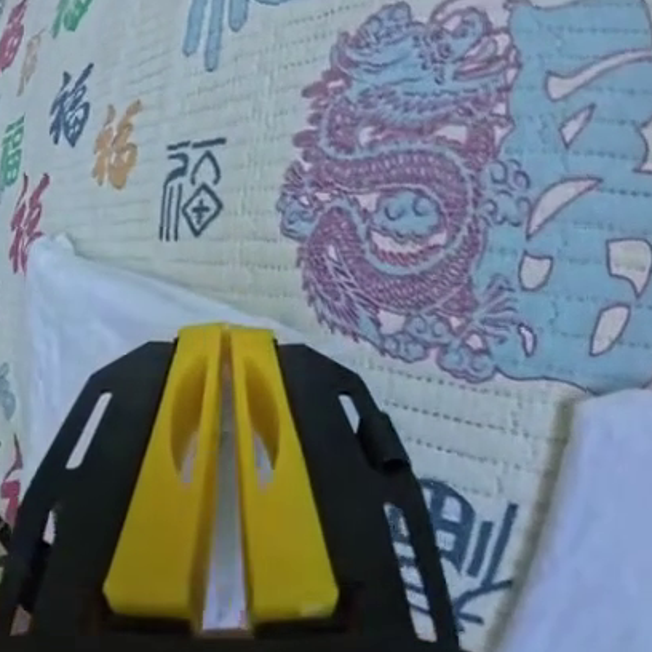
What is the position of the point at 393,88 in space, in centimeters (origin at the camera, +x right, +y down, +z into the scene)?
(2.9, -9.1, 16.2)

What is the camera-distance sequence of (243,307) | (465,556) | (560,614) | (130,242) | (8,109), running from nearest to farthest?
1. (560,614)
2. (465,556)
3. (243,307)
4. (130,242)
5. (8,109)

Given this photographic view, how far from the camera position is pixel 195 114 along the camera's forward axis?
0.710 feet

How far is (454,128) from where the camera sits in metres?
0.152

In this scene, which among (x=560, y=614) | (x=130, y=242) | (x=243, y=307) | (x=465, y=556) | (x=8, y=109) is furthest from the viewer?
(x=8, y=109)

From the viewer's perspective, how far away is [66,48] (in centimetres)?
30.0

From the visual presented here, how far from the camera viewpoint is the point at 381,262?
0.552ft

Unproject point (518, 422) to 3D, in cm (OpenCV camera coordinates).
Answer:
(6.6, 3.2, 14.6)

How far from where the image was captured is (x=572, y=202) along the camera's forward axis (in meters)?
0.136

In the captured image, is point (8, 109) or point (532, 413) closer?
point (532, 413)

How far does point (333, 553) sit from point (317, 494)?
0.037 ft

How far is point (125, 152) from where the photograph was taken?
0.817 feet

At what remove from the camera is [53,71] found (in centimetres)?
31.2

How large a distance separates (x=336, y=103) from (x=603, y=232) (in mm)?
112

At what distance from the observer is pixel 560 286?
139 mm

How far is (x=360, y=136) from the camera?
17.0 centimetres

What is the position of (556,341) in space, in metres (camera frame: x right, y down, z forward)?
(0.076, 0.004, 0.140)

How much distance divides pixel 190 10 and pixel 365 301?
202 mm

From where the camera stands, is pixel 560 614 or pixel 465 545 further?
pixel 465 545

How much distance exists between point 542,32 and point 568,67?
0.054ft

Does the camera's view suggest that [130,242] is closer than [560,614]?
No

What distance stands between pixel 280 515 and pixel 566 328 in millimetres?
114

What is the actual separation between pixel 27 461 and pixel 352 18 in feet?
1.376
